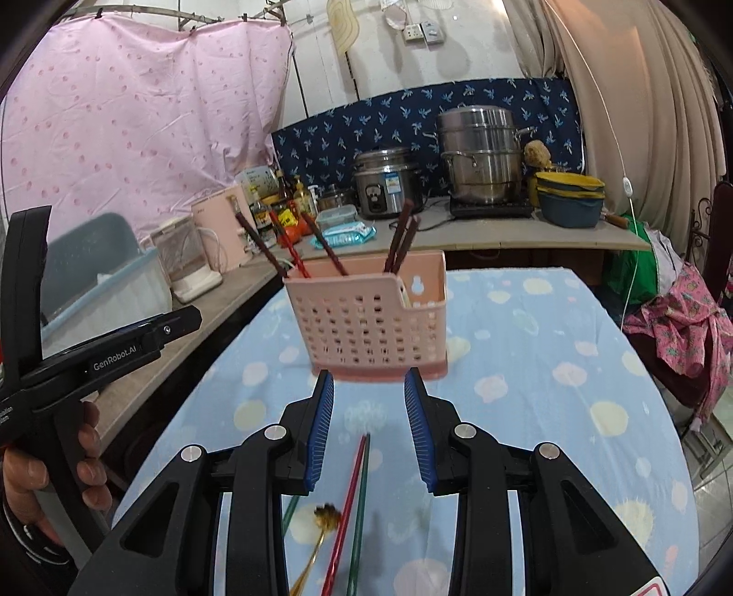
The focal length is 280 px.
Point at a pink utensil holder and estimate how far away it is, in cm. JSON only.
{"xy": [367, 321], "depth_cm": 32.1}
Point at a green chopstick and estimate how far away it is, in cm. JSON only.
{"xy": [362, 500], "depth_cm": 22.2}
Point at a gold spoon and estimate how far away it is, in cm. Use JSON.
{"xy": [325, 525], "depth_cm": 20.0}
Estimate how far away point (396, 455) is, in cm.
26.0
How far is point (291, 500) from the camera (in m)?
0.228
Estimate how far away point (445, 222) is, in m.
0.852
